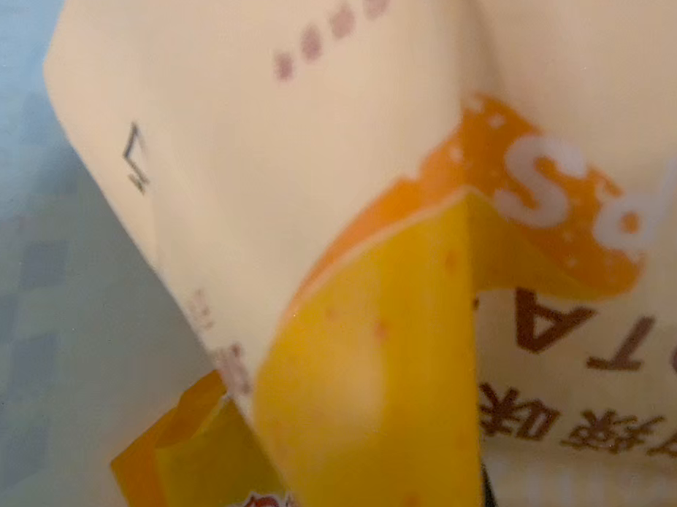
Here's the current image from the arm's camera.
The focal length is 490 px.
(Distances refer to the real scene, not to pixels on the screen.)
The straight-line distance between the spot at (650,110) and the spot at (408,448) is 4.0 centimetres.
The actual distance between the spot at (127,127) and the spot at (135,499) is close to 12.9 centimetres.
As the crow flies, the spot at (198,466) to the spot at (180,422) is 1.5 centimetres.
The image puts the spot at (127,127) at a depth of 8.1 centimetres.
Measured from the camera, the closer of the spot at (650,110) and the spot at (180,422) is the spot at (650,110).
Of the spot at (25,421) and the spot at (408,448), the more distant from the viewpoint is the spot at (25,421).
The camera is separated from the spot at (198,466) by 17.1 centimetres.
